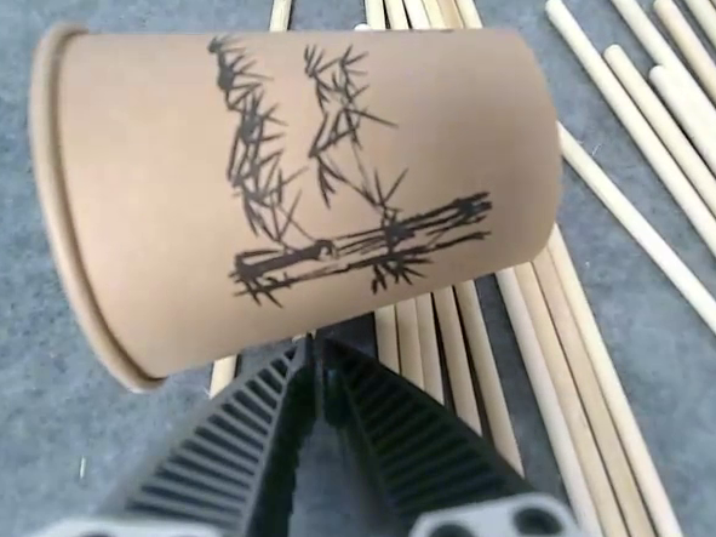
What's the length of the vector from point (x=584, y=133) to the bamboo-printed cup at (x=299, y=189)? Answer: Approx. 0.130 m.
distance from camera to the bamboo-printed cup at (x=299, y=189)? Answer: Approx. 0.076 m.
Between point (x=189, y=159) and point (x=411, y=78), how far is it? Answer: Approx. 0.034 m.
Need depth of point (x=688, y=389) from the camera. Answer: Approx. 0.156 m.
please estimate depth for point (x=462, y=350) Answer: Approx. 0.153 m.
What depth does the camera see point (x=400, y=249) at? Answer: Approx. 0.084 m.
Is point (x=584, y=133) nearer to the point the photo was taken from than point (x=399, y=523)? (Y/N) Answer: N.
